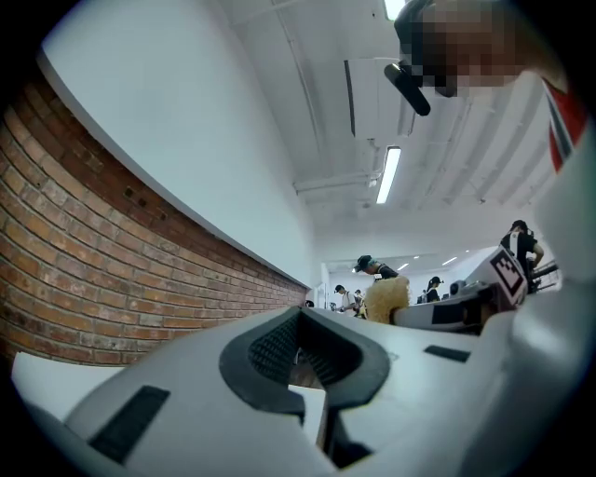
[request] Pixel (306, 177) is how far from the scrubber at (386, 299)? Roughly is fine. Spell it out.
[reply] two hundred seventy centimetres
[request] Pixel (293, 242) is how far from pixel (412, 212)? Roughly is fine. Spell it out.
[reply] three hundred fifty-nine centimetres
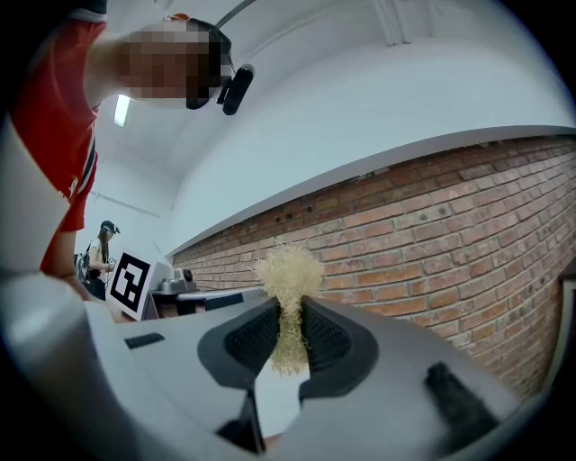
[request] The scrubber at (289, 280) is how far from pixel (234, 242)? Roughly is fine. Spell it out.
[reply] ninety-two centimetres
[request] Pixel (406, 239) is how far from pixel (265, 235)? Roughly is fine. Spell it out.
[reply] sixty-eight centimetres
